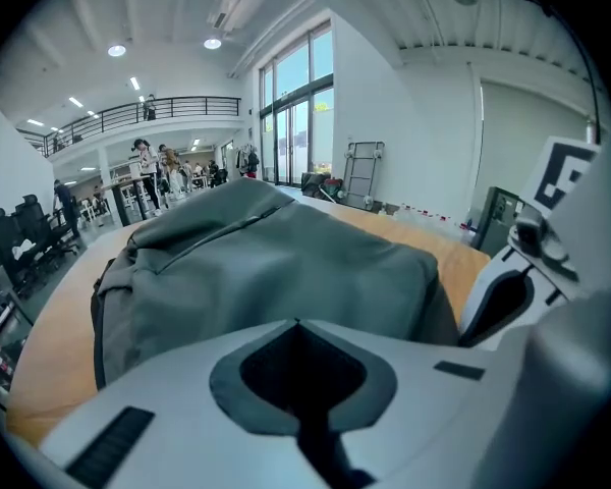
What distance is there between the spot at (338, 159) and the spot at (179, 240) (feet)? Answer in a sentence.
The distance is about 9.7 ft.
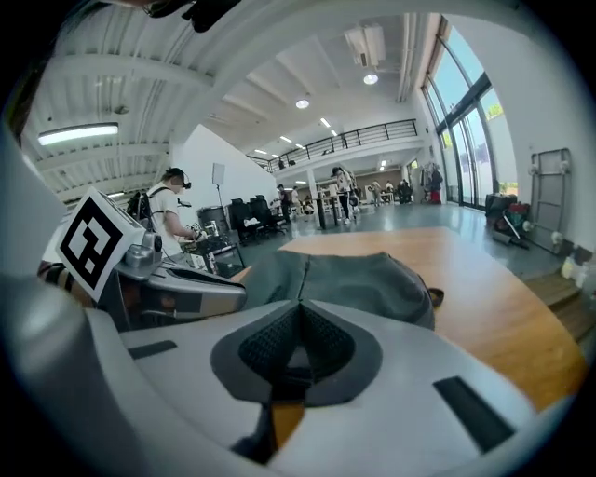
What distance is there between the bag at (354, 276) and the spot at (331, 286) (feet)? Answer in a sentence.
The distance is about 0.2 ft.
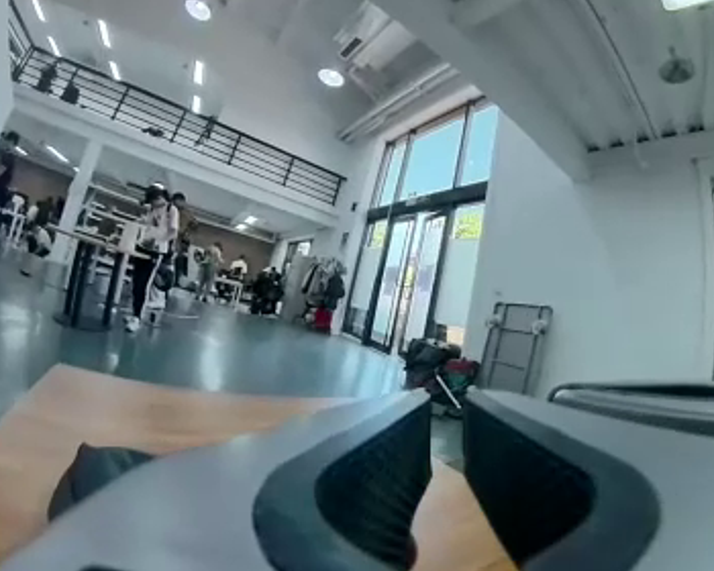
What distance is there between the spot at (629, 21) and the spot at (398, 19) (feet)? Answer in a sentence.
The distance is about 4.3 ft.
